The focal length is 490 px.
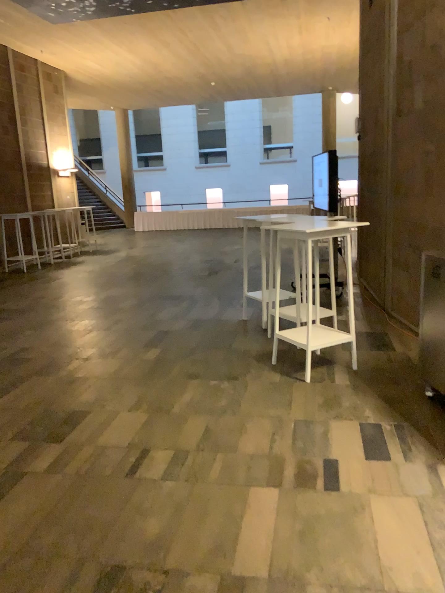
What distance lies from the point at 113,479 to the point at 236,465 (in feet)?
2.18

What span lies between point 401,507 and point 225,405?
4.74 ft

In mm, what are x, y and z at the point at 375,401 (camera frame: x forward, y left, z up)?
(3412, -1067, -768)

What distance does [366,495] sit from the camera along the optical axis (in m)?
2.38

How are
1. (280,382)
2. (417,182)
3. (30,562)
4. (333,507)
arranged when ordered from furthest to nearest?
(417,182) → (280,382) → (333,507) → (30,562)

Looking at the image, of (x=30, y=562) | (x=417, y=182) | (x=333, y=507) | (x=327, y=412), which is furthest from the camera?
(x=417, y=182)

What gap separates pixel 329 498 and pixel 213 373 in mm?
1810

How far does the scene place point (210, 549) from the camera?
208 cm

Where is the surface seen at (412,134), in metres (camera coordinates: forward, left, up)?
(4.56, -1.77, 1.44)

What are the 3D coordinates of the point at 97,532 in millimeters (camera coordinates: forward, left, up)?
(2215, 558, -1093)

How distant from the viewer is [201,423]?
10.5 feet

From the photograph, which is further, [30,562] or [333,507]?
[333,507]

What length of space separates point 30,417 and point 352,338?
2.49 m

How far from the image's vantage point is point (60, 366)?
4.36 meters

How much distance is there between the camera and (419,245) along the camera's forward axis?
15.0ft

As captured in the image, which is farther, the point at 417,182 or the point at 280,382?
the point at 417,182

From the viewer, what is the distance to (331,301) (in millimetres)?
4555

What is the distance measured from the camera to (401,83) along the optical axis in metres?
4.70

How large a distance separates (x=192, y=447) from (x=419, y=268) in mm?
2807

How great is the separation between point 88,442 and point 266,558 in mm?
1435

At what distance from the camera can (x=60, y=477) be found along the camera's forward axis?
8.75ft

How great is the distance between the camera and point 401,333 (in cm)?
482

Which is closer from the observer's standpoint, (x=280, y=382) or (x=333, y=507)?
(x=333, y=507)
